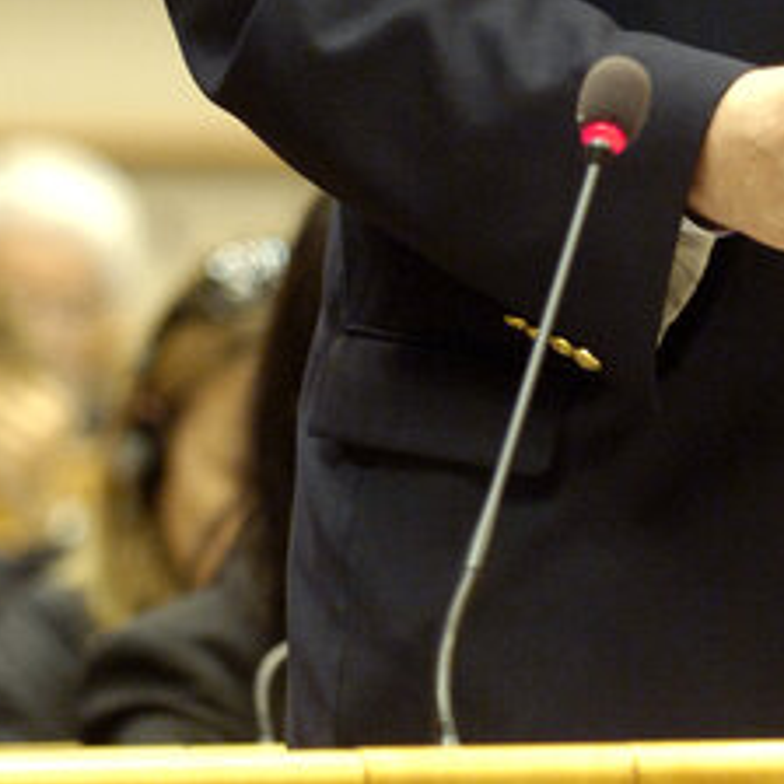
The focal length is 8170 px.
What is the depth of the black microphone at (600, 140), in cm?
379.3
